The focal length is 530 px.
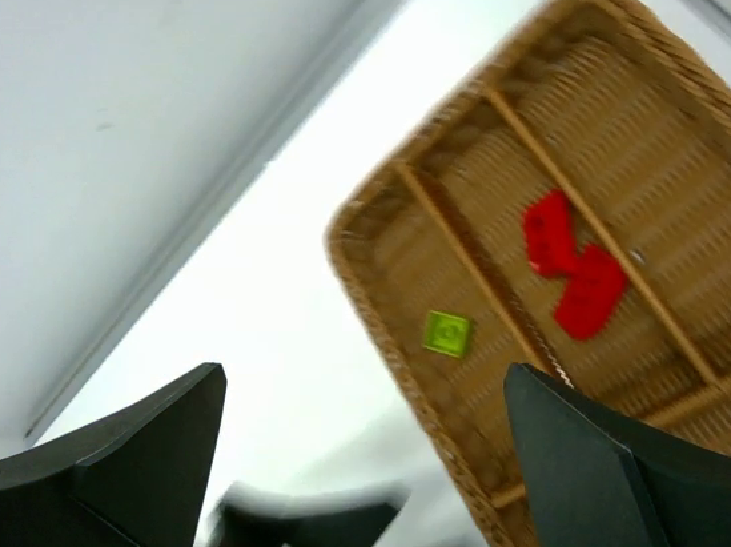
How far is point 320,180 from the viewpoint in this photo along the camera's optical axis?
56.2cm

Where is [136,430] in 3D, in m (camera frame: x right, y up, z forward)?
(-0.041, -0.028, 0.093)

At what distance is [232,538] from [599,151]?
37.4cm

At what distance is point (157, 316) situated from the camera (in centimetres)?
71.6

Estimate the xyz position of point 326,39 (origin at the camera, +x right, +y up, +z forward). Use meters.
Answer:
(-0.043, 0.261, 0.594)

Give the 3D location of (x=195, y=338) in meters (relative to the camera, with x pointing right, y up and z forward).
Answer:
(-0.217, -0.083, 0.666)

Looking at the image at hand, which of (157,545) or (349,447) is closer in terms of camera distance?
(157,545)

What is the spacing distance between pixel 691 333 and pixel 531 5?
29.2cm

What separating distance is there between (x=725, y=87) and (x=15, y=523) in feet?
1.25

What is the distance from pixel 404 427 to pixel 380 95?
12.74 inches

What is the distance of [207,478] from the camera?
13.1 centimetres

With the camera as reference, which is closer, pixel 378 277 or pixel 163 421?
pixel 163 421

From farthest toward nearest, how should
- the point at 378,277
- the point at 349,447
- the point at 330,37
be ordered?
the point at 330,37
the point at 349,447
the point at 378,277

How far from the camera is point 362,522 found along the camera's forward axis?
35.3 centimetres

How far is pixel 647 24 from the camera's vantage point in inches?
13.04

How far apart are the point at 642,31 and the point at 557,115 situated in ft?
0.29

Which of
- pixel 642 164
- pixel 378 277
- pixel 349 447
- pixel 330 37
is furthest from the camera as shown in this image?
pixel 330 37

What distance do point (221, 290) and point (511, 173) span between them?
377 millimetres

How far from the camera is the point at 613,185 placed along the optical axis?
0.39m

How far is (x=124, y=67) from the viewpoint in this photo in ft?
1.71

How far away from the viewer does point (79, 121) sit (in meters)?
0.55

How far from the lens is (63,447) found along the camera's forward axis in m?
0.09

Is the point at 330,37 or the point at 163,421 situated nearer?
the point at 163,421
